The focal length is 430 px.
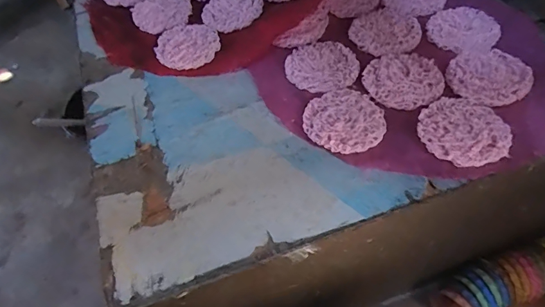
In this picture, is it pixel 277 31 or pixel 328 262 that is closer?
pixel 328 262

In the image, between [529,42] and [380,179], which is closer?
[380,179]

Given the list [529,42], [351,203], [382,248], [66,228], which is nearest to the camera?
[351,203]

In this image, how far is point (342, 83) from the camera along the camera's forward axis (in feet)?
1.51

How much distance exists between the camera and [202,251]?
360 millimetres

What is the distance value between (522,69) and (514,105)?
51 millimetres

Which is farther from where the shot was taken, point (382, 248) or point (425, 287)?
point (425, 287)

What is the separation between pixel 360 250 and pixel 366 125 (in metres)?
0.12

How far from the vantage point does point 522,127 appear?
40.6 cm

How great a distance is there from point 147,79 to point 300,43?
0.611 feet

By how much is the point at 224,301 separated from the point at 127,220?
112 millimetres

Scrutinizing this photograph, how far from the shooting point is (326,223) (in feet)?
1.20

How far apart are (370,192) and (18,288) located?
4.602 ft

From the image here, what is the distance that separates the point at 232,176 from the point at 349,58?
195 millimetres

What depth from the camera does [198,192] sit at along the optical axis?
15.63 inches

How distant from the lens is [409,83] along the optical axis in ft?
1.47

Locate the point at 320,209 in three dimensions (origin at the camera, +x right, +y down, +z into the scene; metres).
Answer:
(0.042, 0.049, 0.373)

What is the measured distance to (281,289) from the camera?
0.41 metres

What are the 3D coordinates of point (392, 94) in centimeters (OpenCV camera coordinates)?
(12.4, -6.0, 44.4)

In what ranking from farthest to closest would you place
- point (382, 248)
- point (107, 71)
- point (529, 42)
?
point (107, 71) → point (529, 42) → point (382, 248)

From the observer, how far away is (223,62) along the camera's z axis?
510 millimetres

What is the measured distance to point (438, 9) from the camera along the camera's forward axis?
524 mm

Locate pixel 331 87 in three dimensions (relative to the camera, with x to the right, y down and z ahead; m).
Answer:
(0.063, -0.071, 0.459)
